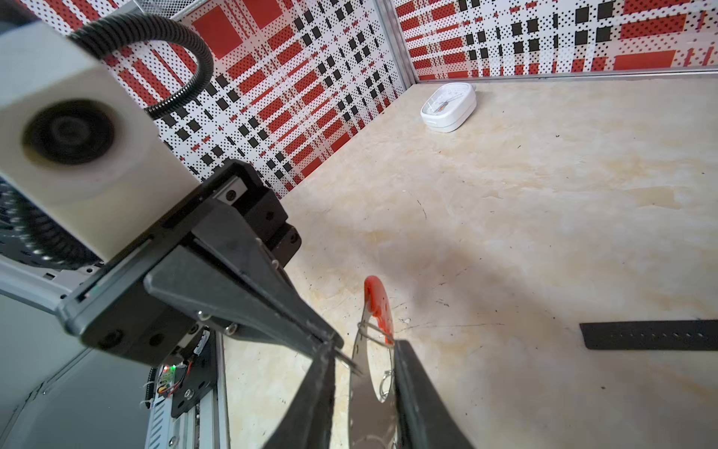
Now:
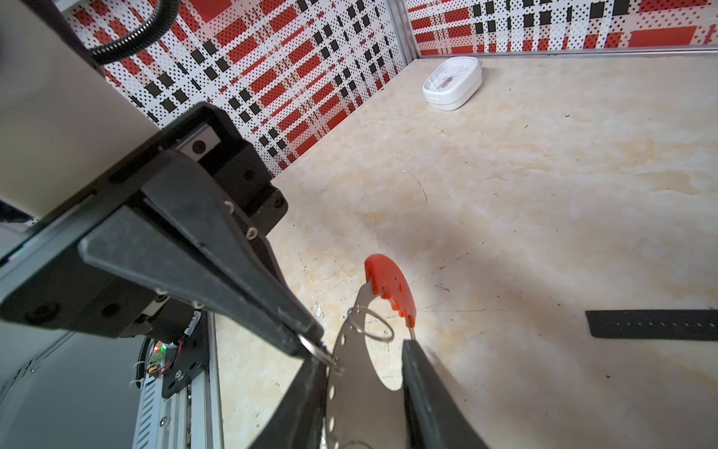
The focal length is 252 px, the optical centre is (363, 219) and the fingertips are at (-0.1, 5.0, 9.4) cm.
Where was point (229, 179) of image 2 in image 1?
[255, 219]
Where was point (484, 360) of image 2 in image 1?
[483, 373]
